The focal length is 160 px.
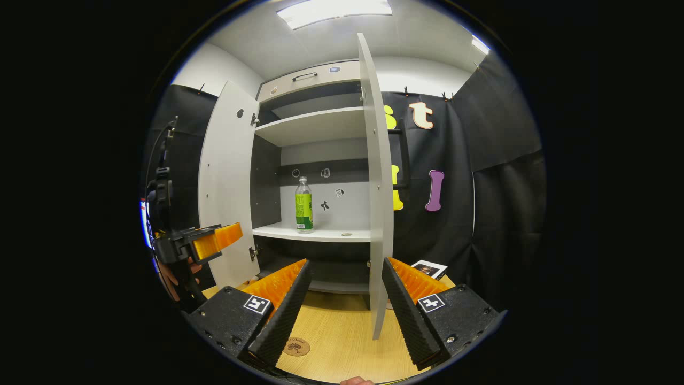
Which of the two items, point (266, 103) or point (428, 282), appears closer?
point (428, 282)

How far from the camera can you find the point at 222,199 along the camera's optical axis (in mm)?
422

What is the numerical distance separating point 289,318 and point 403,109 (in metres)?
1.24

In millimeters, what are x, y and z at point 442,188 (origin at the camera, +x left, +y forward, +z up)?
(-629, 862, 120)

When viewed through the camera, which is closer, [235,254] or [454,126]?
[235,254]

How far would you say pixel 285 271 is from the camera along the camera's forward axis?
0.12m

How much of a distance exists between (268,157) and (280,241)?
0.49 meters

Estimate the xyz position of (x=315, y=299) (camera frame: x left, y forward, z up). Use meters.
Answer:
(0.104, 0.505, -0.407)

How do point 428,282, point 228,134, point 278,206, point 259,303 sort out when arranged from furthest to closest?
point 278,206 > point 228,134 > point 428,282 > point 259,303

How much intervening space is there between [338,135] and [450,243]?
39.83 inches

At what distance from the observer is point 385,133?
7.59 inches

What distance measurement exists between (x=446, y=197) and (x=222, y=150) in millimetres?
1174

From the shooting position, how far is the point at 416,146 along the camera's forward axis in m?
0.86

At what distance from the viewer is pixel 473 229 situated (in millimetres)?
832

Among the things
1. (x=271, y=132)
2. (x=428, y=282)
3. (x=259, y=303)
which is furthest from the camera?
(x=271, y=132)

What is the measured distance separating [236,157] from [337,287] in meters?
0.63

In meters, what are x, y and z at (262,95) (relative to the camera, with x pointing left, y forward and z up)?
(0.373, 0.486, 0.576)

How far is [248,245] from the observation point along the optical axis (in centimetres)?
54.6

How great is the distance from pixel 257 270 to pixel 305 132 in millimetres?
715

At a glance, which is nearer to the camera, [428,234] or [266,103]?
[266,103]

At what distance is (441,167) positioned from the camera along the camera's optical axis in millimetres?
854

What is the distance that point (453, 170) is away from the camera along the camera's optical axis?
844 mm

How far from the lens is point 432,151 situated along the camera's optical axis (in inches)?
33.62
